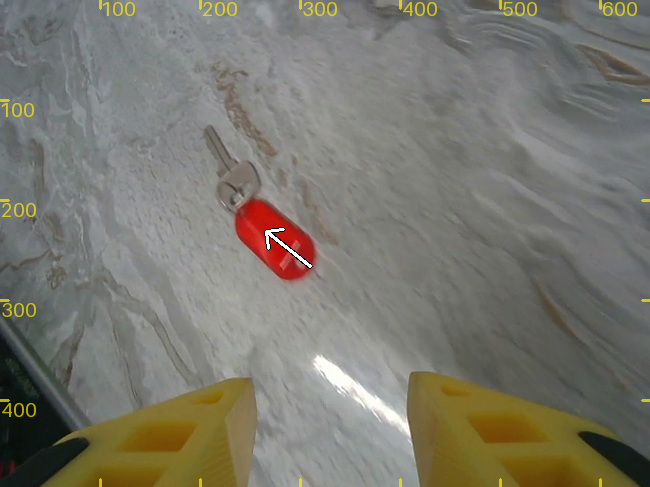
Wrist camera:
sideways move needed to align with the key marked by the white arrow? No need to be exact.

Left: 1 inch

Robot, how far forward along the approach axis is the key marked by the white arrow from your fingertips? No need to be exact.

4 inches

